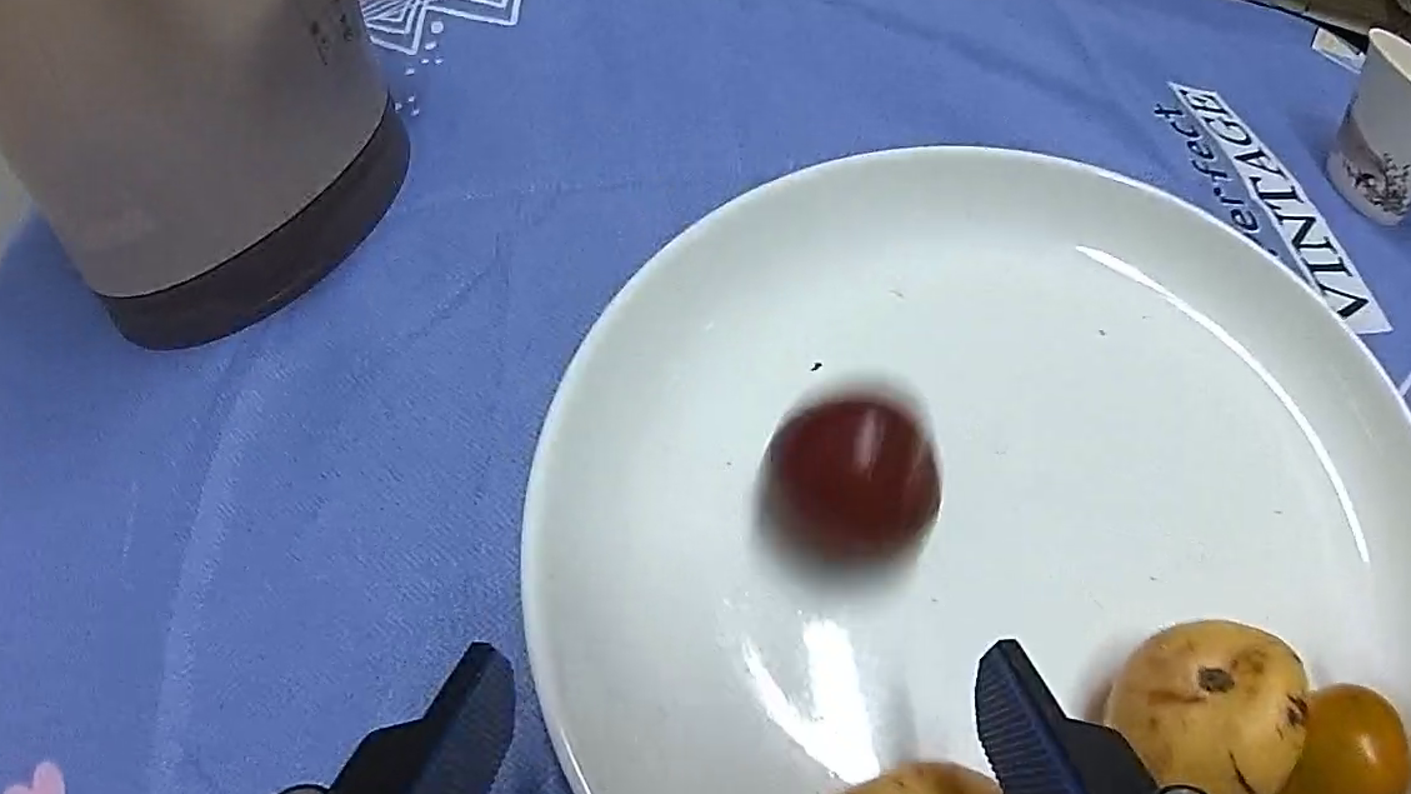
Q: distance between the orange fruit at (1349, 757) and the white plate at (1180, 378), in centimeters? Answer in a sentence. The estimated distance from the white plate at (1180, 378) to the orange fruit at (1349, 757) is 13.4 centimeters.
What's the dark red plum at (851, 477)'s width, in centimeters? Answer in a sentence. The dark red plum at (851, 477) has a width of 3.9 centimeters.
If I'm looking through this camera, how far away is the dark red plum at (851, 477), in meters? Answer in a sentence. The camera is separated from the dark red plum at (851, 477) by 0.159 meters.
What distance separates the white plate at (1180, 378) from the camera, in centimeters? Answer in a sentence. The estimated depth of the white plate at (1180, 378) from the camera is 21.7 centimeters.
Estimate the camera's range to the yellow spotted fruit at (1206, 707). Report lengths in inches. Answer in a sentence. The yellow spotted fruit at (1206, 707) lies at roughly 5.2 inches from the camera.
